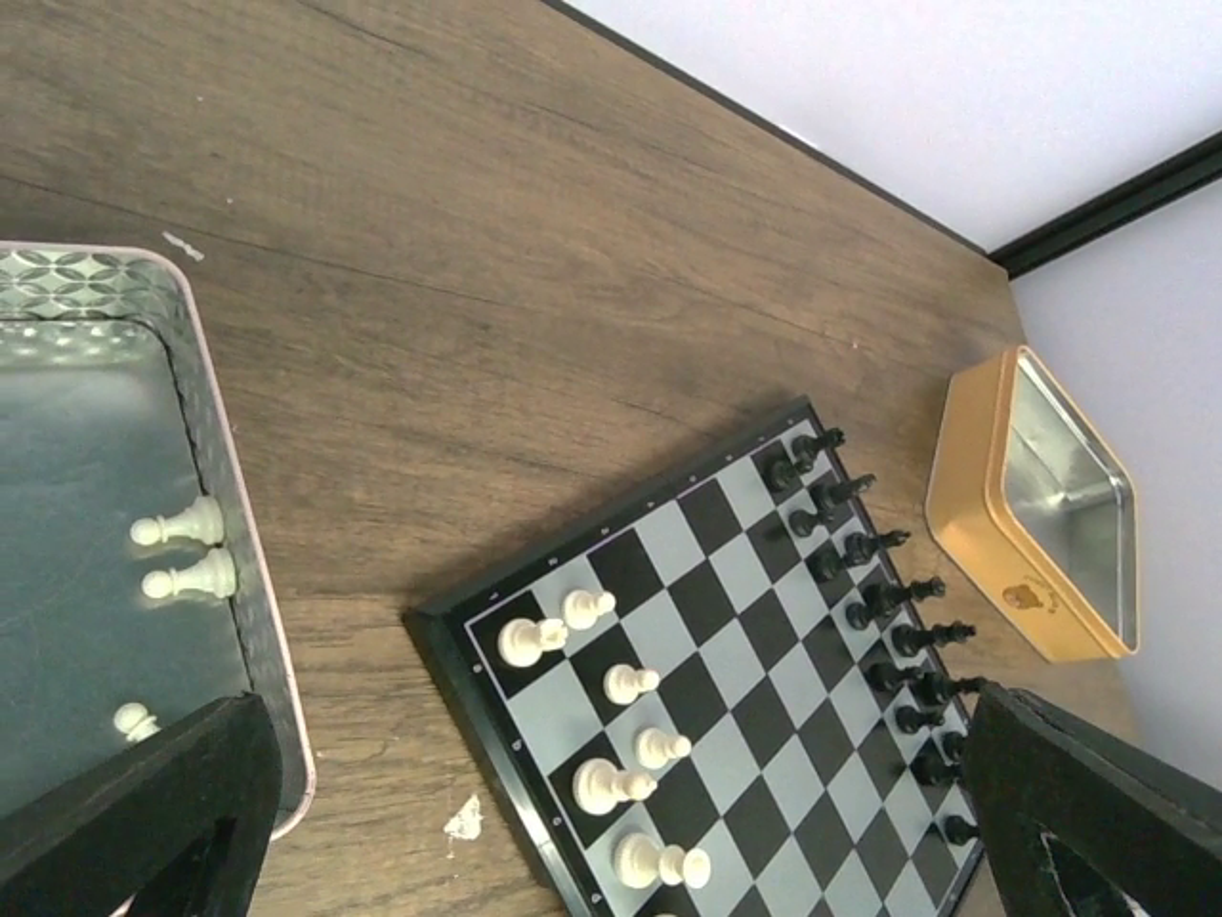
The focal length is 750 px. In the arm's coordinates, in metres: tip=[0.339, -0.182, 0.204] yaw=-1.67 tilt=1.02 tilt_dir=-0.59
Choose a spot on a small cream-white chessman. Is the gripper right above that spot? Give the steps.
Small cream-white chessman: pixel (201, 524)
Going straight down, the gripper lands at: (302, 770)
Offset right in the image ~ -0.033 m
Offset up in the image ~ 0.072 m
Image right, in the arm's axes = (cos(yaw), sin(yaw)) = (cos(-1.67), sin(-1.67)) = (-0.099, -0.995)
Image up, in the arm's axes = (-sin(yaw), cos(yaw)) = (0.995, -0.099)
Move = offset right * image right + offset up * image up = -0.033 * (-0.099, -0.995) + 0.072 * (0.995, -0.099) = (0.075, 0.026) m
Goal = tip + move = (0.339, -0.182) + (0.075, 0.026) = (0.414, -0.156) m
Length of the move = sqrt(0.075**2 + 0.026**2) = 0.079 m
Lined up (within 0.02 m)? 0.079 >= 0.02, so no
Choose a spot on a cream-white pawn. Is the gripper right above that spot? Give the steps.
Cream-white pawn: pixel (214, 577)
Going straight down, the gripper lands at: (302, 770)
Offset right in the image ~ -0.027 m
Offset up in the image ~ 0.056 m
Image right, in the arm's axes = (cos(yaw), sin(yaw)) = (cos(-1.67), sin(-1.67)) = (-0.099, -0.995)
Image up, in the arm's axes = (-sin(yaw), cos(yaw)) = (0.995, -0.099)
Move = offset right * image right + offset up * image up = -0.027 * (-0.099, -0.995) + 0.056 * (0.995, -0.099) = (0.058, 0.021) m
Goal = tip + move = (0.339, -0.182) + (0.058, 0.021) = (0.397, -0.161) m
Length of the move = sqrt(0.058**2 + 0.021**2) = 0.062 m
Lined up (within 0.02 m)? 0.062 >= 0.02, so no
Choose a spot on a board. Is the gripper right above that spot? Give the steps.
Board: pixel (804, 803)
Going straight down, the gripper lands at: (302, 770)
Offset right in the image ~ 0.238 m
Offset up in the image ~ -0.011 m
Image right, in the arm's axes = (cos(yaw), sin(yaw)) = (cos(-1.67), sin(-1.67)) = (-0.099, -0.995)
Image up, in the arm's axes = (-sin(yaw), cos(yaw)) = (0.995, -0.099)
Move = offset right * image right + offset up * image up = 0.238 * (-0.099, -0.995) + (-0.011) * (0.995, -0.099) = (-0.035, -0.236) m
Goal = tip + move = (0.339, -0.182) + (-0.035, -0.236) = (0.304, -0.418) m
Length of the move = sqrt((-0.035)**2 + (-0.236)**2) = 0.239 m
Lined up (within 0.02 m)? 0.239 >= 0.02, so no
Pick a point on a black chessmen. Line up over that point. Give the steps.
Black chessmen: pixel (909, 639)
Going straight down, the gripper lands at: (302, 770)
Offset right in the image ~ 0.328 m
Offset up in the image ~ 0.073 m
Image right, in the arm's axes = (cos(yaw), sin(yaw)) = (cos(-1.67), sin(-1.67)) = (-0.099, -0.995)
Image up, in the arm's axes = (-sin(yaw), cos(yaw)) = (0.995, -0.099)
Move = offset right * image right + offset up * image up = 0.328 * (-0.099, -0.995) + 0.073 * (0.995, -0.099) = (0.040, -0.334) m
Goal = tip + move = (0.339, -0.182) + (0.040, -0.334) = (0.379, -0.516) m
Length of the move = sqrt(0.040**2 + (-0.334)**2) = 0.336 m
Lined up before the move (within 0.02 m)? 0.336 >= 0.02, so no
